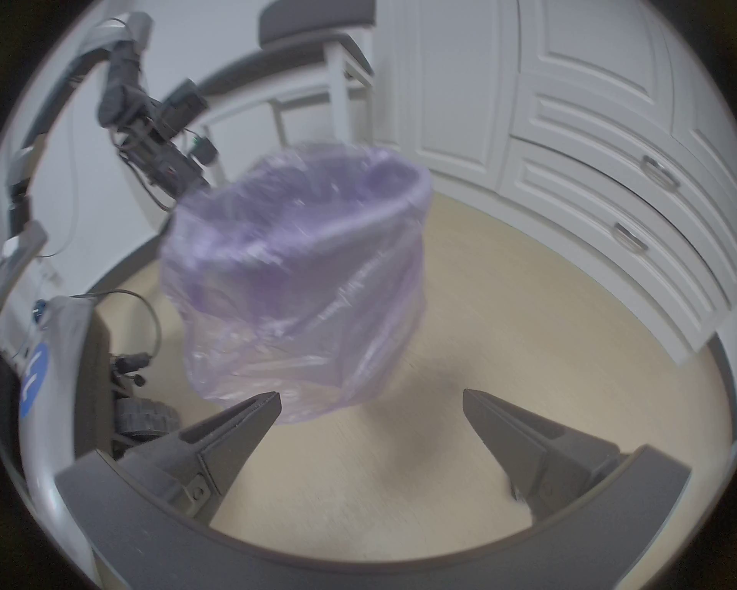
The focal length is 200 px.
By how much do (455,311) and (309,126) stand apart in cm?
89.0

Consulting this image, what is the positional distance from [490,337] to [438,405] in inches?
5.98

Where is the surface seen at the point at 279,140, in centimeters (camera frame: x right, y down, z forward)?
(-33.3, -58.1, 59.1)

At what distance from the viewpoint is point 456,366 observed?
280 mm

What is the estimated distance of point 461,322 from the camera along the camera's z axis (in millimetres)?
331

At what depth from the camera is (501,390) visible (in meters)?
0.24

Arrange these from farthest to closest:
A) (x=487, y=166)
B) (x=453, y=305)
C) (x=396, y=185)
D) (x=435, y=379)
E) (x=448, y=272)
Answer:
(x=487, y=166) > (x=448, y=272) > (x=453, y=305) > (x=435, y=379) > (x=396, y=185)

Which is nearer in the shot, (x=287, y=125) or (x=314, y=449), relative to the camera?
(x=314, y=449)

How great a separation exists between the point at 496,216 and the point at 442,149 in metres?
0.30

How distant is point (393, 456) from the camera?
20.6 centimetres

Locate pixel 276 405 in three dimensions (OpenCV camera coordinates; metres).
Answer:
(-0.045, 0.054, 0.085)

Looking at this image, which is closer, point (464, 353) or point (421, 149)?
point (464, 353)

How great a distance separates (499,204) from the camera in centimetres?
54.2

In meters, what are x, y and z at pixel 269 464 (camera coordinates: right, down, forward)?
(-0.131, 0.225, 0.197)

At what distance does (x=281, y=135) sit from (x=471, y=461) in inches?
39.62

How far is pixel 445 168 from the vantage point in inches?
24.62

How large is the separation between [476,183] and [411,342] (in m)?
0.59

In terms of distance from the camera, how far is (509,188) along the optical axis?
477mm

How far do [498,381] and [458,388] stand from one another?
0.07 meters

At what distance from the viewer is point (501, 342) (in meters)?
0.30

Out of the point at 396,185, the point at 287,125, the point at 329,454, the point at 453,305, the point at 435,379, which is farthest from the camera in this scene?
the point at 287,125

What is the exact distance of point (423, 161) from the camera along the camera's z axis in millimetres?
681

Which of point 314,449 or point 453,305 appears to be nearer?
point 314,449
